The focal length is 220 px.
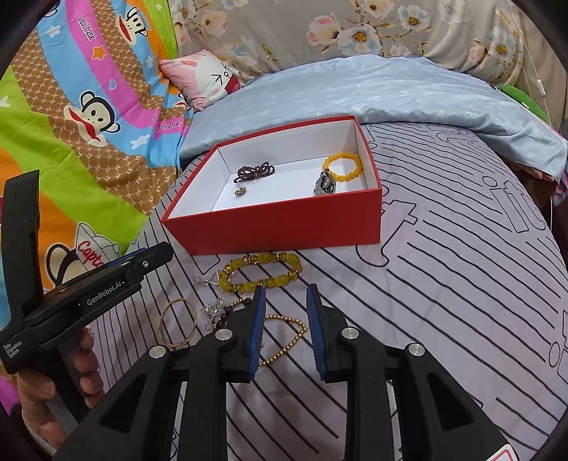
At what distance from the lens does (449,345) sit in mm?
120

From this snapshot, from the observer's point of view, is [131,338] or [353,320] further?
[131,338]

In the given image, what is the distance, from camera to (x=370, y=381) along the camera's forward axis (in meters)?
0.050

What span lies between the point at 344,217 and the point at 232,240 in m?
0.116

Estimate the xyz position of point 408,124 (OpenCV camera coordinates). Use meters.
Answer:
(0.246, -0.228, 0.345)

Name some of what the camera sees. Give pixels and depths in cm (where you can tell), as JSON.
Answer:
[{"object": "pink pillow", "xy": [209, 76], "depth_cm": 77.5}, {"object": "chunky yellow bracelet", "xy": [261, 273]}, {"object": "gold bead chain", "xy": [284, 337]}]

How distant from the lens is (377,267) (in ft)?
0.616

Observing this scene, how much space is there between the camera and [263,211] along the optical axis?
0.187 metres

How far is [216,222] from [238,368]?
165 mm

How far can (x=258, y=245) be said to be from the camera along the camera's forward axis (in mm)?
228

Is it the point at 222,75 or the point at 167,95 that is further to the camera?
the point at 222,75

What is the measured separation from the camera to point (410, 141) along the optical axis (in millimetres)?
303

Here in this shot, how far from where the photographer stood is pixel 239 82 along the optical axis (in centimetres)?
96.5

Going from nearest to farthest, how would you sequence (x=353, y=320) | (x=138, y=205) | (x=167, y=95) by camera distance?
(x=353, y=320)
(x=138, y=205)
(x=167, y=95)

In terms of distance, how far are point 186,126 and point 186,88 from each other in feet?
1.149

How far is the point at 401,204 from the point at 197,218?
0.724 feet

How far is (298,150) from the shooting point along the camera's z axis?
0.326 meters

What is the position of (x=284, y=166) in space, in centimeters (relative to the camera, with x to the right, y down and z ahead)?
(-0.1, -11.7, 34.2)
